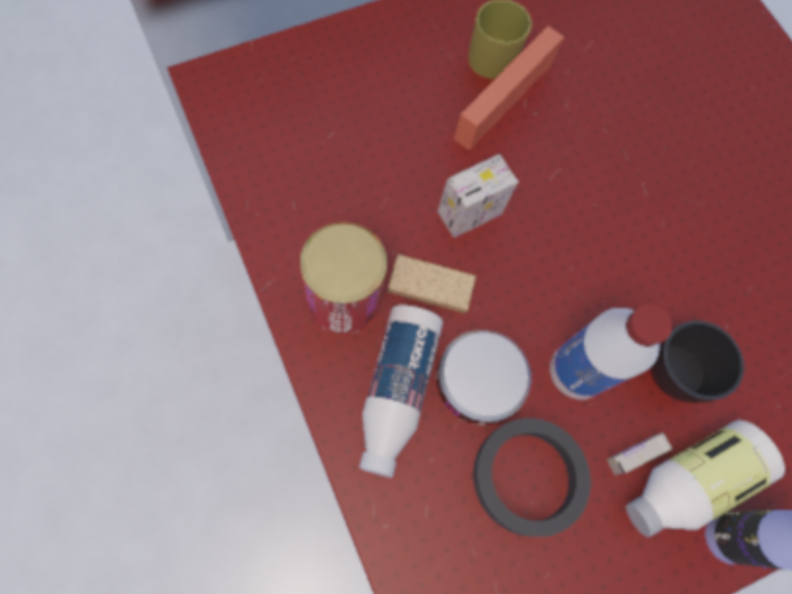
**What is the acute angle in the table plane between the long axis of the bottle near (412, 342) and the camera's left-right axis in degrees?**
75 deg

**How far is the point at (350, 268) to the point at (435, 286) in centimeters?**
13 cm

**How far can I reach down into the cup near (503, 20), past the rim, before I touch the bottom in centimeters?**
6 cm

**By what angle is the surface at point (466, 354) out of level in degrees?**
0 deg

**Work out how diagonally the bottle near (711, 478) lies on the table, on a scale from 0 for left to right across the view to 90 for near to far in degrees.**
28 deg

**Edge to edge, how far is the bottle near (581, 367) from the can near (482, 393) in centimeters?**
3 cm

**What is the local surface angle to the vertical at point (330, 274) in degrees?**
90 deg

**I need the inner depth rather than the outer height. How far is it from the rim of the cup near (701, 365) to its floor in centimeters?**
5 cm

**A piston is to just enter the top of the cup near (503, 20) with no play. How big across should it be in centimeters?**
6 cm

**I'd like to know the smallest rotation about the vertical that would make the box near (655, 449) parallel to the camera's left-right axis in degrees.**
25 deg

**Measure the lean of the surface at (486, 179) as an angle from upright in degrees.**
90 deg

